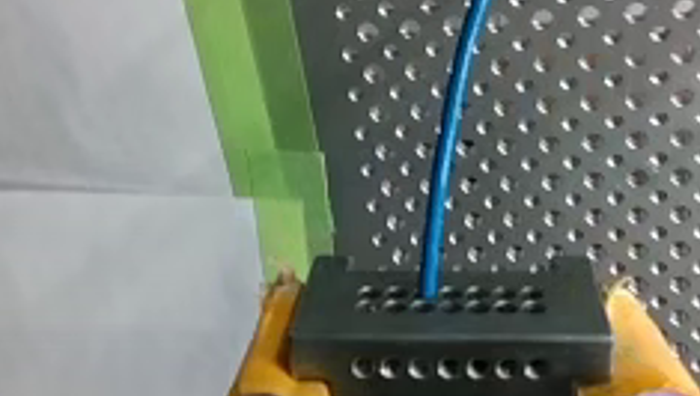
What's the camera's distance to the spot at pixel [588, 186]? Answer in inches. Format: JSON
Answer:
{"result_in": 17}
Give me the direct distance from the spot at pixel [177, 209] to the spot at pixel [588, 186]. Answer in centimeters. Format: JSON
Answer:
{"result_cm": 21}
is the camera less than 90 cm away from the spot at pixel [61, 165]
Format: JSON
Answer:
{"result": true}
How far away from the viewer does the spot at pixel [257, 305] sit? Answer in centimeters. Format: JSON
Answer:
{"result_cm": 50}
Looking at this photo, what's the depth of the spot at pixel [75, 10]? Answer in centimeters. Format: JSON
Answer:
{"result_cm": 44}
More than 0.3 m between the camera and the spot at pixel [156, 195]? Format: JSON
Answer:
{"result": true}
